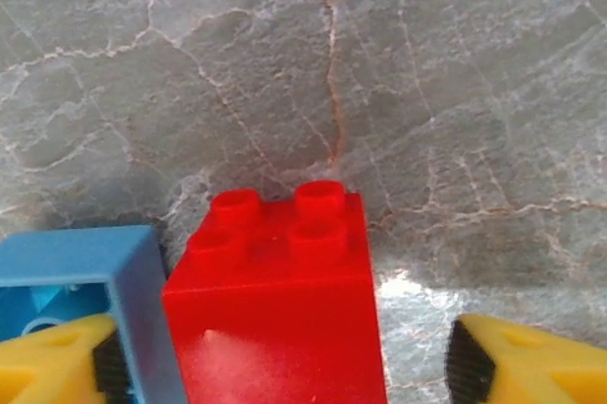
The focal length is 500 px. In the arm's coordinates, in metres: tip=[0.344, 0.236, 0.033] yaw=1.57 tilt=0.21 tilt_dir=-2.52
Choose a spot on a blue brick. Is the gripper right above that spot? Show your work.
Blue brick: at (67, 274)
Going straight down, the gripper lands at: (291, 336)
Gap right in the image: about -0.038 m
Gap up in the image: about 0.015 m
Image right, in the arm's axes = (cos(yaw), sin(yaw)) = (cos(1.57), sin(1.57)) = (0.001, 1.000)
Image up, in the arm's axes = (-sin(yaw), cos(yaw)) = (-1.000, 0.001)
Move = gap right * image right + gap up * image up = -0.038 * (0.001, 1.000) + 0.015 * (-1.000, 0.001) = (-0.015, -0.038) m
Target = tip + move = (0.344, 0.236) + (-0.015, -0.038) = (0.329, 0.198) m
Length of the move = sqrt((-0.015)^2 + (-0.038)^2) = 0.041 m
Lined up (within 0.02 m)? 0.041 >= 0.02, so no
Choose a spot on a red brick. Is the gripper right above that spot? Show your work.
Red brick: at (278, 293)
Going straight down, the gripper lands at: (291, 336)
Gap right in the image: about 0.000 m
Gap up in the image: about 0.021 m
Image right, in the arm's axes = (cos(yaw), sin(yaw)) = (cos(1.57), sin(1.57)) = (0.001, 1.000)
Image up, in the arm's axes = (-sin(yaw), cos(yaw)) = (-1.000, 0.001)
Move = gap right * image right + gap up * image up = 0.000 * (0.001, 1.000) + 0.021 * (-1.000, 0.001) = (-0.021, 0.000) m
Target = tip + move = (0.344, 0.236) + (-0.021, 0.000) = (0.323, 0.236) m
Length of the move = sqrt((-0.021)^2 + 0.000^2) = 0.021 m
Lined up (within 0.02 m)? 0.021 >= 0.02, so no
